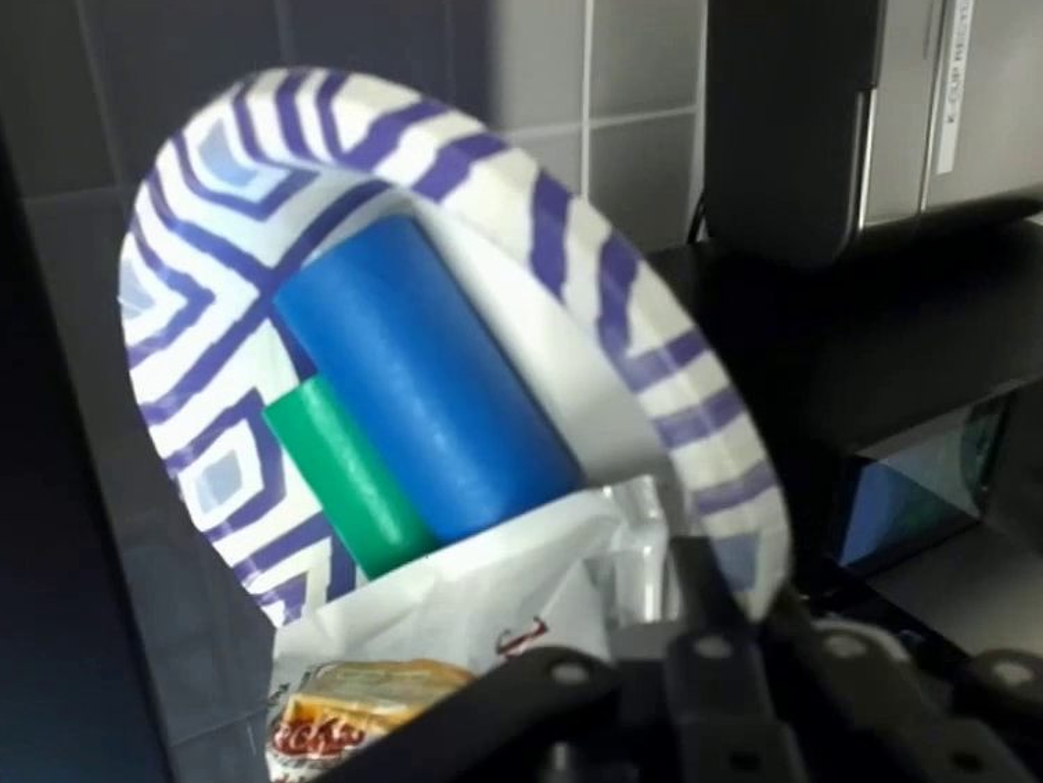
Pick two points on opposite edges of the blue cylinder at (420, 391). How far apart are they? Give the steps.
Physical span ≈ 3.2 cm
Endpoints: (362, 431), (497, 340)
Span in pixels = √((497 − 362)² + (431 − 340)²) = 163 px
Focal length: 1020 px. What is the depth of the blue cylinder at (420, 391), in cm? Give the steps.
Distance = focal length × physical span ÷ span in pixels = 1020 × 3.2 ÷ 163 = 20.0 cm
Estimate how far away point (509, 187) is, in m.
0.13
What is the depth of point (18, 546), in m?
0.26
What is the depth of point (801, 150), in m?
0.53
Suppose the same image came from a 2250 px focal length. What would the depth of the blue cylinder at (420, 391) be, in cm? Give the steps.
Distance = focal length × physical span ÷ span in pixels = 2250 × 3.2 ÷ 163 = 44.2 cm
